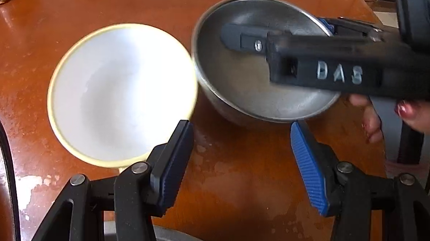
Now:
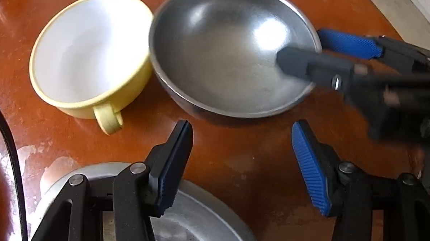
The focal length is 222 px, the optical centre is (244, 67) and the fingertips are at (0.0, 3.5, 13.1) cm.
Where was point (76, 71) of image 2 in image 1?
[97, 107]
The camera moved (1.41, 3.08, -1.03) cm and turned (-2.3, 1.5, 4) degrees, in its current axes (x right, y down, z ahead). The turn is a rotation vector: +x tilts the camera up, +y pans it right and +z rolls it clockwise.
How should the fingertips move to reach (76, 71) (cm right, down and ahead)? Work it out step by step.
In image 1: (97, 107)
Lens distortion: too large to triangulate
Estimated depth ≈ 14.7 cm
Right of the camera ≈ -14.0 cm
Down from the camera ≈ 0.4 cm
From the fingertips = (right, down, depth) - fingertips = (-14.0, 0.4, 14.7) - (0.0, 3.5, 13.1) = (-14.0, -3.1, 1.6) cm
Would the fingertips close on that exact spot? no
